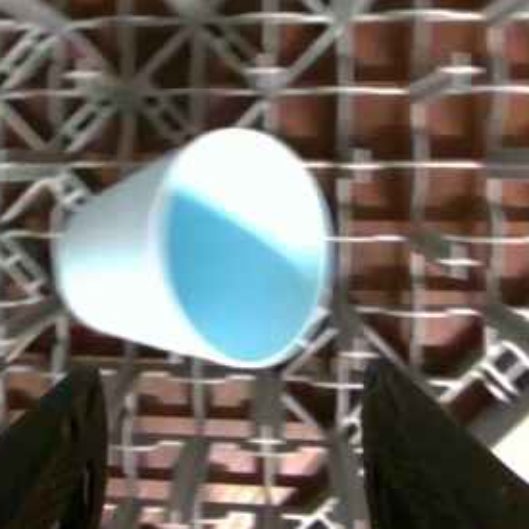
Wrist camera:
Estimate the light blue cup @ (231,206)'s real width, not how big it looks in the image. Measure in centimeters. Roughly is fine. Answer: I'd estimate 9 centimeters.
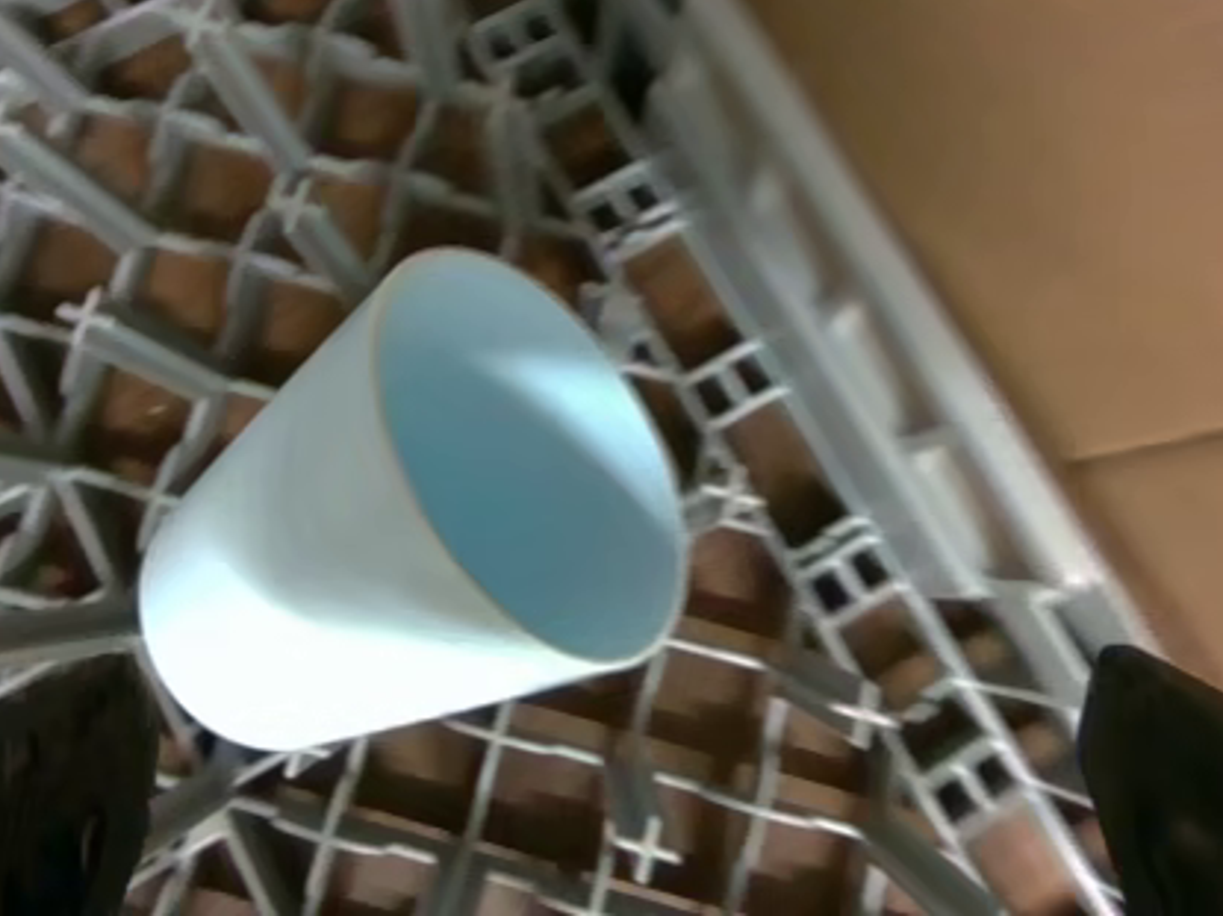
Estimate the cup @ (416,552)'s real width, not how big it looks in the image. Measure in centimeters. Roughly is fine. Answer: I'd estimate 7 centimeters.
